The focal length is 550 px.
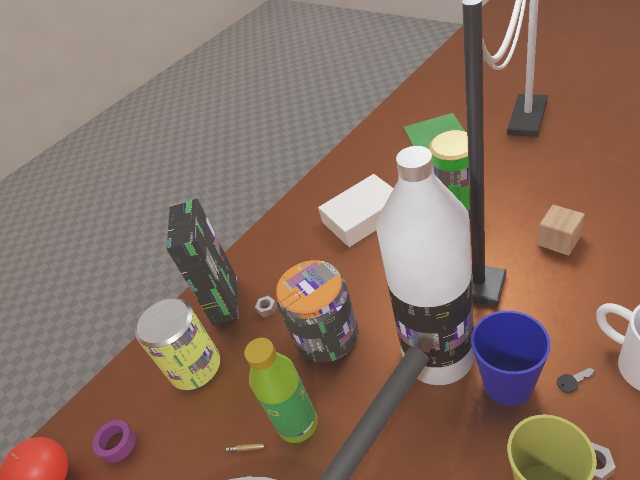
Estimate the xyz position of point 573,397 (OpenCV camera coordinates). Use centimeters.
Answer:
(28.3, 17.6, 61.8)

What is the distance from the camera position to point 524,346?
2.060ft

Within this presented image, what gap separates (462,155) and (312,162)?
72.14 inches

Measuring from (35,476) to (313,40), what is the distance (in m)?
3.18

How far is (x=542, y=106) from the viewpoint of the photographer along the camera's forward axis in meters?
0.97

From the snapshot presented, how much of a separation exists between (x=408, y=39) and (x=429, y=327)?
9.510 ft

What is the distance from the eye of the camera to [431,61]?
1.18 metres

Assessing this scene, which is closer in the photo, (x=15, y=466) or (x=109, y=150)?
(x=15, y=466)

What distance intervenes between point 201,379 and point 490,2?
109.5 centimetres

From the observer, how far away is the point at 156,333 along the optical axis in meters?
0.67

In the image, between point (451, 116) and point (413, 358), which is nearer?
point (413, 358)

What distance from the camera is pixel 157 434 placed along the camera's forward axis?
0.70m

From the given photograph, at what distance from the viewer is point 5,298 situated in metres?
2.37

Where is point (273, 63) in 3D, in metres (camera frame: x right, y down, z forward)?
(-0.279, -1.059, 3.327)

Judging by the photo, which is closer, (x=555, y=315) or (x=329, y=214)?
(x=555, y=315)

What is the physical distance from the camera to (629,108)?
0.94 metres

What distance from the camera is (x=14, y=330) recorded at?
221.7cm
